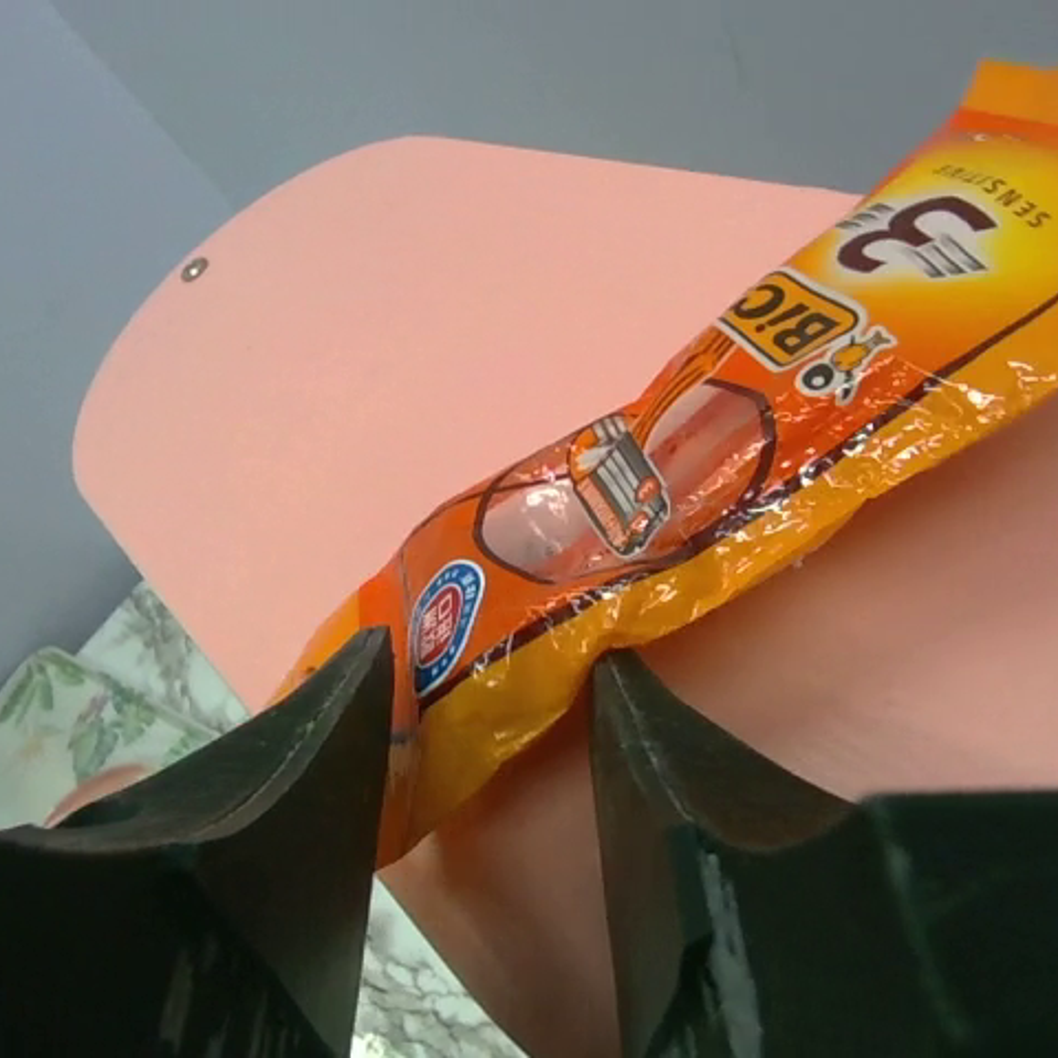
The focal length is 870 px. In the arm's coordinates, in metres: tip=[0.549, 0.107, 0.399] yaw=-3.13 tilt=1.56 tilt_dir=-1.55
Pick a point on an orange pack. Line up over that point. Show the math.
Orange pack: at (1054, 219)
Spot straight below the gripper: (488, 648)
Gap right in the picture ≈ 0.101 m
Gap up in the picture ≈ 0.034 m
Picture right, in the arm's axes = (cos(yaw), sin(yaw)) = (cos(-3.13), sin(-3.13)) = (-1.000, -0.012)
Picture up, in the arm's axes = (-sin(yaw), cos(yaw)) = (0.012, -1.000)
Move = gap right × picture right + gap up × picture up = 0.101 × (-1.000, -0.012) + 0.034 × (0.012, -1.000) = (-0.101, -0.035) m
Target = tip + move = (0.549, 0.107) + (-0.101, -0.035) = (0.448, 0.072) m
Length of the move = √((-0.101)² + (-0.035)²) = 0.107 m
Lined up already (within 0.02 m)? 0.107 ≥ 0.02, so no
